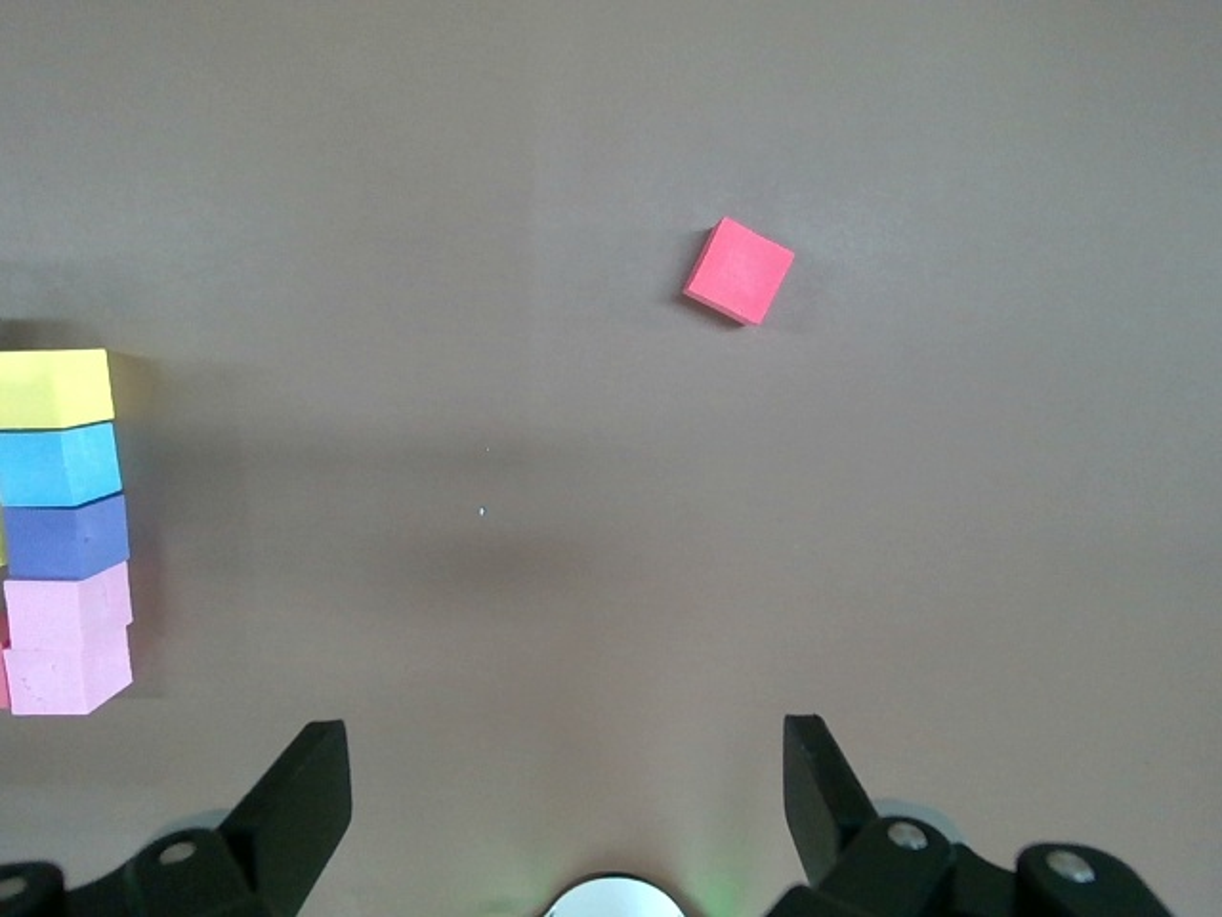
### Suppose the yellow block at (52, 390) is moved to where the pink block at (739, 268) now sits. Which way does it go in the image, right or left?
right

### If the yellow block at (52, 390) and the pink block at (739, 268) swapped places, which one would move rightward in the picture, the yellow block at (52, 390) or the pink block at (739, 268)?
the yellow block

### If air were blown at the purple block at (79, 543) from the outside inward toward the photo's middle, which way would the purple block at (79, 543) be pushed, left or right?
right

### A card covers exactly one half of the image, right or left. Which half must it be if the purple block at (79, 543) is hidden?
left

### For a loop over y counting up from 0 in top-left-origin pixel coordinates, which is reached first, the purple block at (79, 543) or the pink block at (739, 268)?
the pink block

